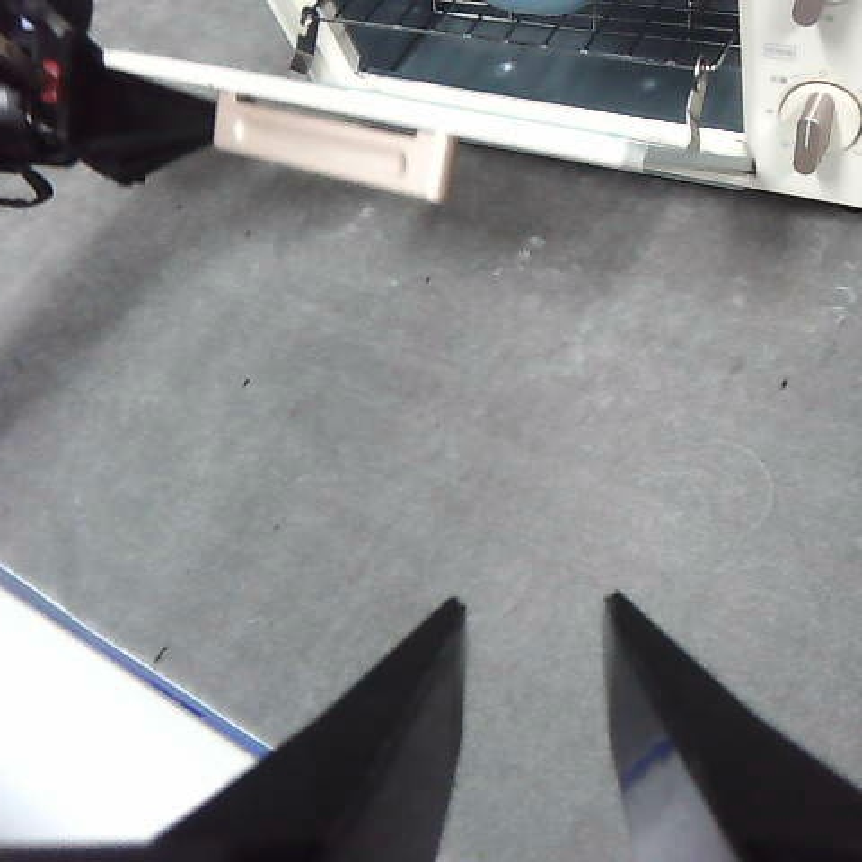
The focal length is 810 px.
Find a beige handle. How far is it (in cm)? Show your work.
Location: (403, 162)
Edges: (325, 175), (338, 120)
Size in the image = √((338 - 325)² + (175 - 120)²) = 57 px
Physical size ≈ 2.7 cm
Depth = focal length · physical size / size in the image = 810 · 2.7 / 57 = 38.4 cm
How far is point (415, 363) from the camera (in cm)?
45.0
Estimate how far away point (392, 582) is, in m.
0.388
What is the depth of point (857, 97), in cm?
34.3
